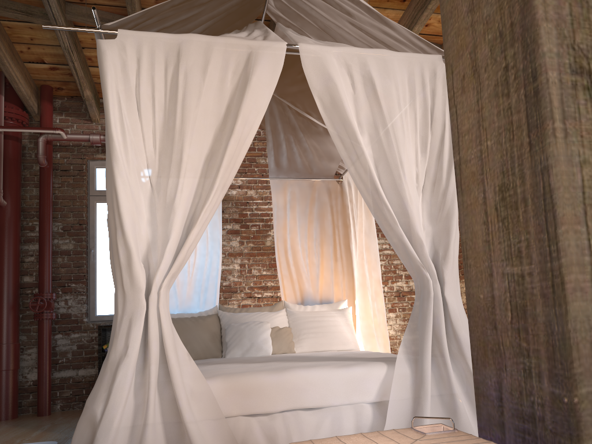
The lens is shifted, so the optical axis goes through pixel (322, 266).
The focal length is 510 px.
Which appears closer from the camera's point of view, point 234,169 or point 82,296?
point 234,169

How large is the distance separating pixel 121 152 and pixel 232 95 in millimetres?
598

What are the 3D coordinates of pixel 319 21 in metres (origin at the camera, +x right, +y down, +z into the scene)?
(-0.02, -1.45, 3.03)

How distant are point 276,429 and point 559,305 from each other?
1.84 metres

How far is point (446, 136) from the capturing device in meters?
2.64

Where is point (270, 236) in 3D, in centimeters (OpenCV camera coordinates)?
(-60, -34, 596)

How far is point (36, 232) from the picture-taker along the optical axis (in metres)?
5.36

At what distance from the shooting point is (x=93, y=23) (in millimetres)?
4282

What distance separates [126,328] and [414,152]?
5.38 feet

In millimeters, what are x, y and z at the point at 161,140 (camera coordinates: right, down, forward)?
(-740, -581, 2352)

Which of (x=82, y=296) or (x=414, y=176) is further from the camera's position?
(x=82, y=296)

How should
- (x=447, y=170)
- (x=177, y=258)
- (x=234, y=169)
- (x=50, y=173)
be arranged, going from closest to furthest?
1. (x=177, y=258)
2. (x=234, y=169)
3. (x=447, y=170)
4. (x=50, y=173)

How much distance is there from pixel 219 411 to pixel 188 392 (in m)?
0.16

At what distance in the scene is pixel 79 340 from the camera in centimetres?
533

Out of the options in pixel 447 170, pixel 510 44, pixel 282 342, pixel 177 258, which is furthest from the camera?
pixel 282 342

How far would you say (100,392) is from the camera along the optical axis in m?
2.11

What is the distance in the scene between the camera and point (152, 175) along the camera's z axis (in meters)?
2.33

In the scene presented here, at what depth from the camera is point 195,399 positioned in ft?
7.36

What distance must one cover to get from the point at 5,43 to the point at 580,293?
17.2 feet

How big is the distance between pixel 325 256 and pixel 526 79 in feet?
13.1

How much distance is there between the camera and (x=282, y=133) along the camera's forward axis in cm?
435

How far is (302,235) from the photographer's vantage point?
186 inches

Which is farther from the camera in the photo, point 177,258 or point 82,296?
point 82,296
